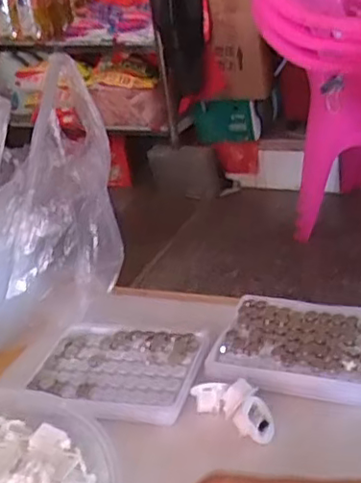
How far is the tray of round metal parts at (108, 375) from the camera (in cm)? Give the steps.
Opposite edges: (34, 374), (193, 382)
Physical span: about 12.7 cm
Span in pixels = sqrt((193 - 34)^2 + (382 - 374)^2) = 159 px
Focal length: about 620 px
Depth = focal length * physical span / span in pixels = 620 * 12.7 / 159 = 49.5 cm
